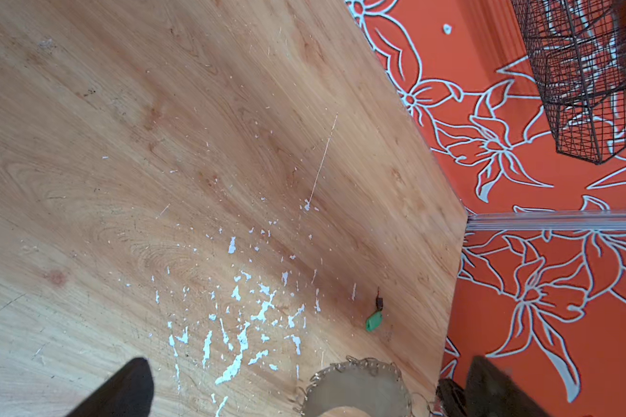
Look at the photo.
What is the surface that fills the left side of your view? It is a worn wooden tabletop or board with a light brown grain.
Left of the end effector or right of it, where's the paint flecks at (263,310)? left
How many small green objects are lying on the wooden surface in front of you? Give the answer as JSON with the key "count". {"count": 1}
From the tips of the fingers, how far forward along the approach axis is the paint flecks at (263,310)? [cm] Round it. 25
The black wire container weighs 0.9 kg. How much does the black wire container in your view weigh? The black wire container weighs 0.9 kg.
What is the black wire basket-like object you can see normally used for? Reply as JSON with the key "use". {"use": "holding or storing things"}
